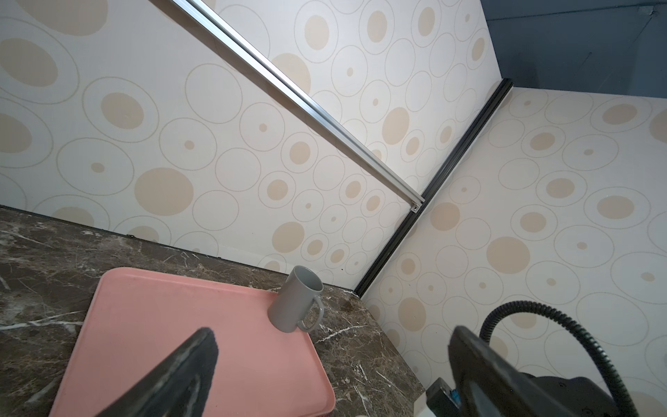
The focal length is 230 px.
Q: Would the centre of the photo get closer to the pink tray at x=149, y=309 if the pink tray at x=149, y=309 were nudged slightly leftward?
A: No.
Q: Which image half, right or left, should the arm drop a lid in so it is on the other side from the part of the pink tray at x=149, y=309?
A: Right.
